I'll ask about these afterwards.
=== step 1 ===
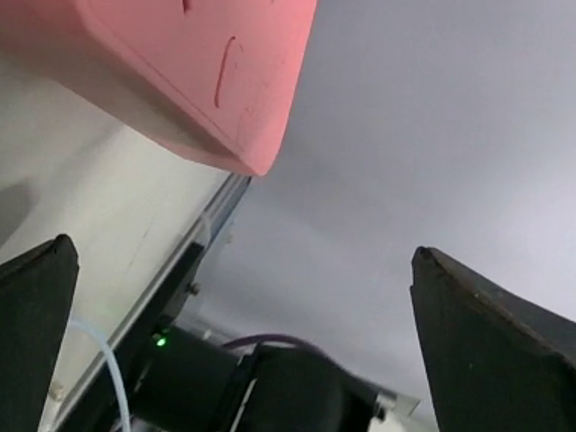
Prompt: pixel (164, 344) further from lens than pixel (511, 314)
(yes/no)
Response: Yes.

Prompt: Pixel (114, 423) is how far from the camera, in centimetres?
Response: 36.1cm.

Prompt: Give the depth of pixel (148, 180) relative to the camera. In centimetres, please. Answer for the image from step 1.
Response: 25.8cm.

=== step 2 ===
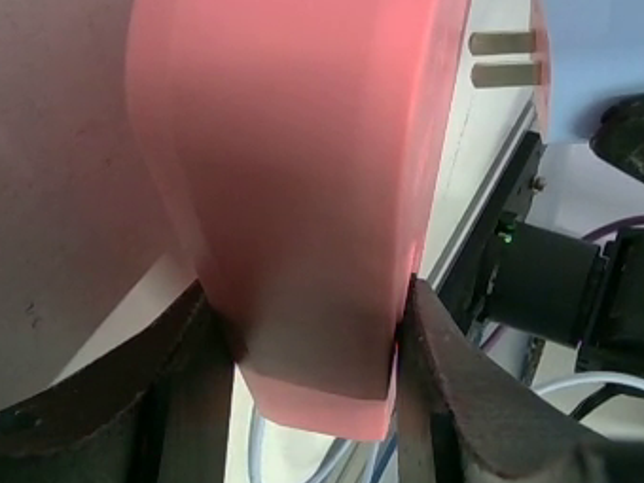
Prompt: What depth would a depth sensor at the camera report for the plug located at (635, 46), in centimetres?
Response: 14.4cm.

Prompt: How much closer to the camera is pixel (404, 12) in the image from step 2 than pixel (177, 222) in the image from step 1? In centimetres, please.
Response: 30.5cm.

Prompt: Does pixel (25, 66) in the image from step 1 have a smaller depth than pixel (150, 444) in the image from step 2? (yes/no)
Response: No.

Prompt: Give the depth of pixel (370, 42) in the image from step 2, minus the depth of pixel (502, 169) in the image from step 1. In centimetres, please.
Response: -49.5cm.

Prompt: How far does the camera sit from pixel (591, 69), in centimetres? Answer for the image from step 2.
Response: 14.7cm.

